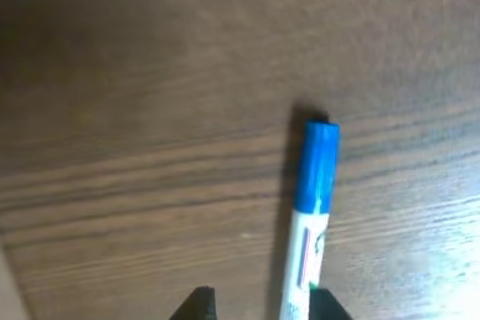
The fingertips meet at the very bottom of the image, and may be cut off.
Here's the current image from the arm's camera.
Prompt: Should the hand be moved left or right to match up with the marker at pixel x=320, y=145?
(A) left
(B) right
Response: B

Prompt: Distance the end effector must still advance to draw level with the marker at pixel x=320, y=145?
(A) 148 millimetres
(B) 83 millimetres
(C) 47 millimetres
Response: B

